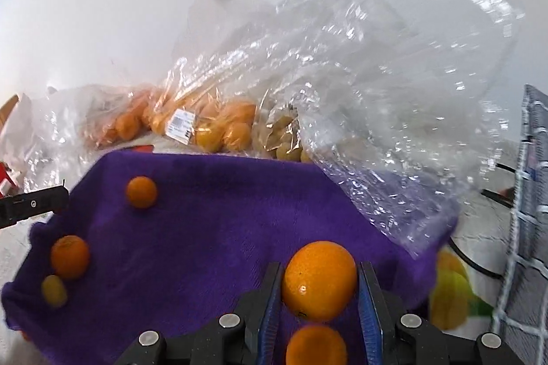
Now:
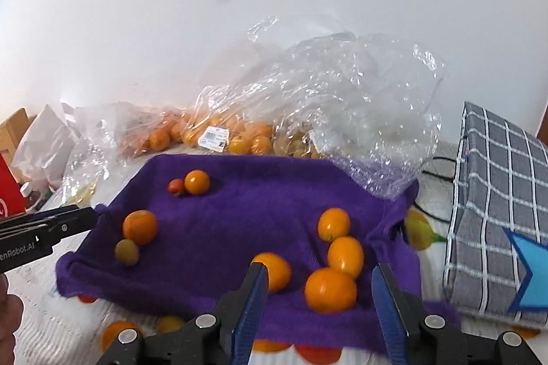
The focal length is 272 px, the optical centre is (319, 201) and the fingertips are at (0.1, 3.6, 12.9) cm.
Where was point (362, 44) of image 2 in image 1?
out of view
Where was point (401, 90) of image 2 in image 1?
[443, 55]
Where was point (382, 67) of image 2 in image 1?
[410, 18]
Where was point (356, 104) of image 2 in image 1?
[369, 77]
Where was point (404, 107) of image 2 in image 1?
[446, 85]
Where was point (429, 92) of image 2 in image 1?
[493, 61]
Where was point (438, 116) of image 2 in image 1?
[502, 107]
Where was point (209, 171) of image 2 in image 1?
[160, 176]
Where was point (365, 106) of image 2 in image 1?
[384, 80]
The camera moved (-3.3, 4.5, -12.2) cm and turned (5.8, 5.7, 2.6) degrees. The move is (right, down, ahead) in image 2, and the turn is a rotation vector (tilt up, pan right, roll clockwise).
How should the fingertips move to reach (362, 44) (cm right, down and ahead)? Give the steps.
Match in image 1: out of view, so can't triangulate
Estimated depth: about 23.3 cm
Right of the camera: about 4.2 cm
Down from the camera: about -15.4 cm
Offset = (right, down, depth) - fingertips = (4.2, -15.4, 23.3) - (0.1, 3.6, 12.9) = (4.1, -19.0, 10.4) cm
Between the fingers? no
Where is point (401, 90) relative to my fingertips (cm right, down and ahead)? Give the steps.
Match in image 1: (443, 55)
Lens distortion: too large to triangulate
Estimated depth: about 27.6 cm
Right of the camera: about 9.2 cm
Down from the camera: about -12.4 cm
Offset = (right, down, depth) - fingertips = (9.2, -12.4, 27.6) - (0.1, 3.6, 12.9) = (9.1, -16.0, 14.7) cm
Between the fingers? no
